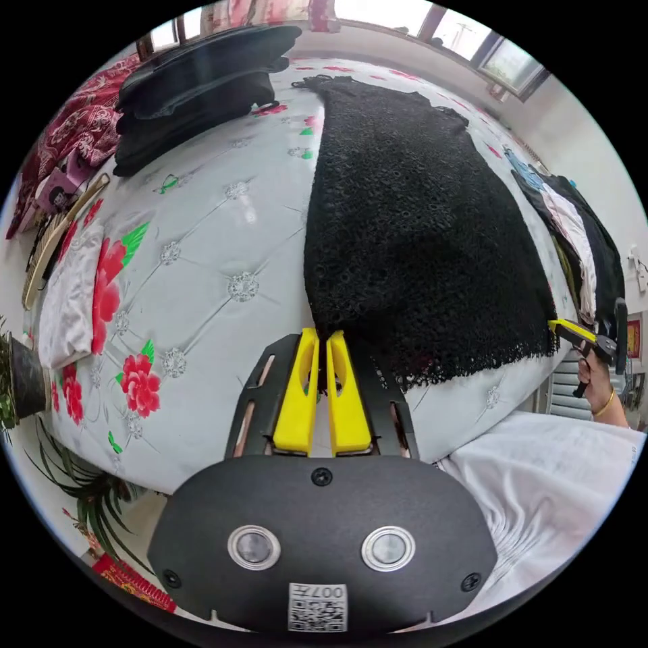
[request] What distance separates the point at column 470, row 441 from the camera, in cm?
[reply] around 22.5cm
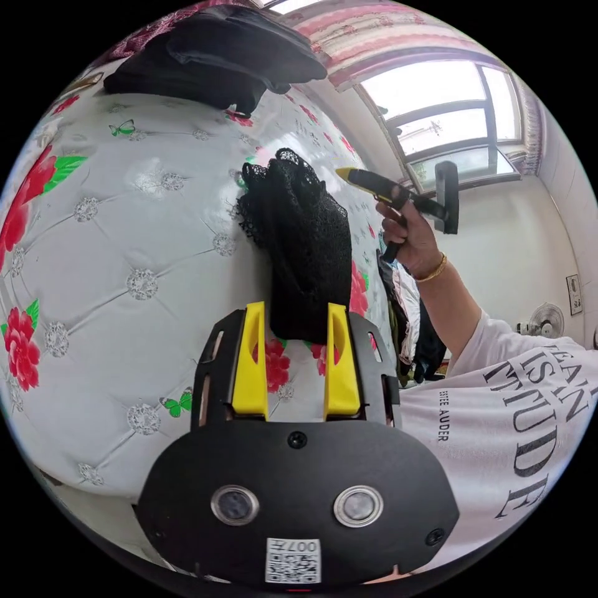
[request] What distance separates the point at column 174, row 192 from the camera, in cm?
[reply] around 19.2cm
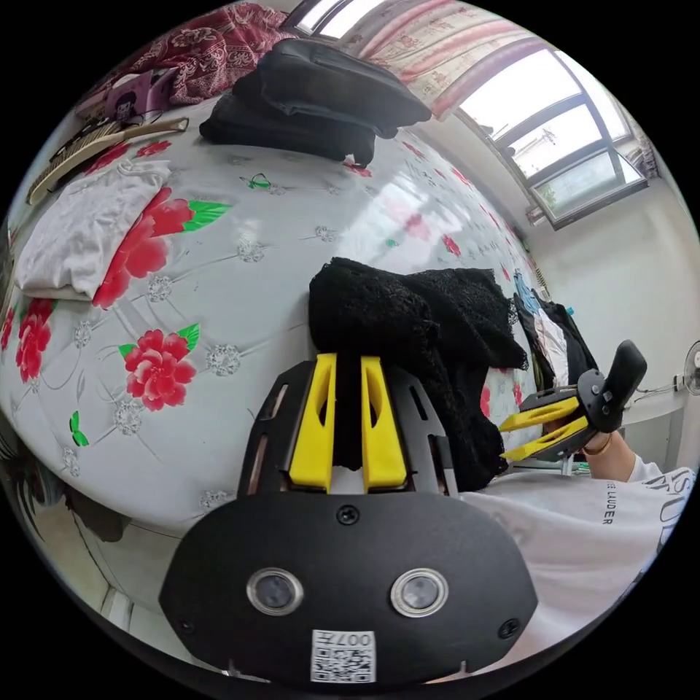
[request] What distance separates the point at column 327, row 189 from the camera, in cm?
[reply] around 36.3cm
